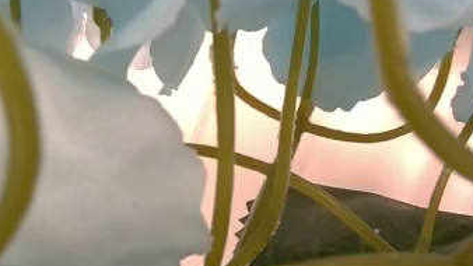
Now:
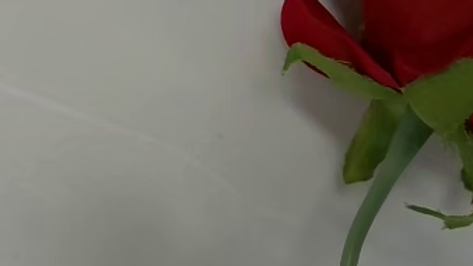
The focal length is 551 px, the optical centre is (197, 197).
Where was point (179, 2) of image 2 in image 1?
out of view
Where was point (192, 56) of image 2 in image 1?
out of view
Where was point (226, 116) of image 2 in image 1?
out of view
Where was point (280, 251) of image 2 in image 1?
out of view
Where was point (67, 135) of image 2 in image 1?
out of view
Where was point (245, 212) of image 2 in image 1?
out of view
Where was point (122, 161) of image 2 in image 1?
out of view
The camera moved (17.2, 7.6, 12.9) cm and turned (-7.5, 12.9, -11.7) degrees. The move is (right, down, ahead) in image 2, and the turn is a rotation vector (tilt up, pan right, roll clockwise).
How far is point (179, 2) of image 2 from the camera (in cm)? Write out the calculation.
Match in image 1: out of view, so can't triangulate
Depth ≈ 16.3 cm
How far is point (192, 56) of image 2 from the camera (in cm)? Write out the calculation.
Match in image 1: out of view, so can't triangulate
Depth ≈ 16.8 cm
